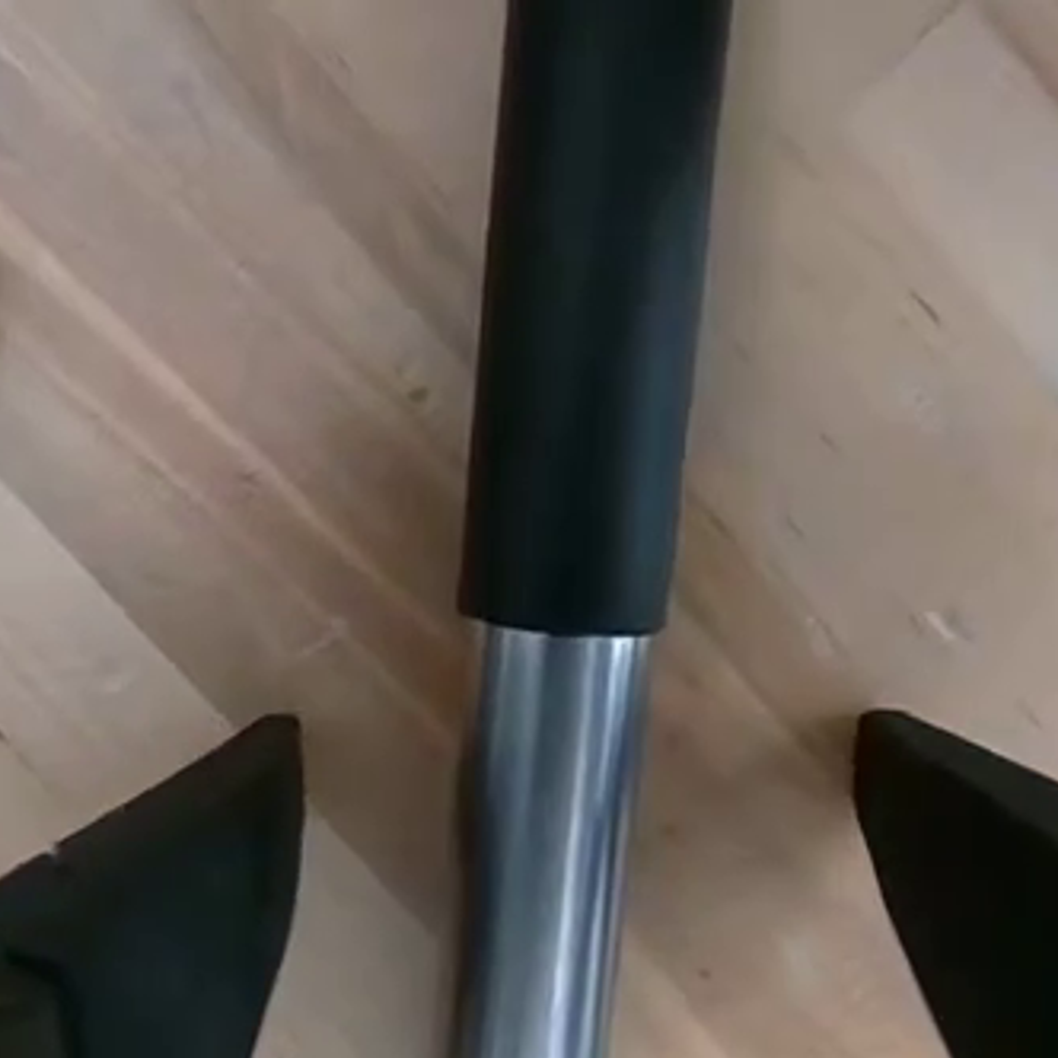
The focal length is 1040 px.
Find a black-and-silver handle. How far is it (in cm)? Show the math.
Pixel: (613, 62)
Endpoints: (465, 561), (671, 581)
Span in the image = √((671 − 465)² + (581 − 561)²) = 207 px
Actual span ≈ 1.8 cm
Depth = focal length × actual span / span in the image = 1040 × 1.8 / 207 = 9.0 cm
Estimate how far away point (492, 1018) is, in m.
0.097
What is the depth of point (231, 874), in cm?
8.2
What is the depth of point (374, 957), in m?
0.109
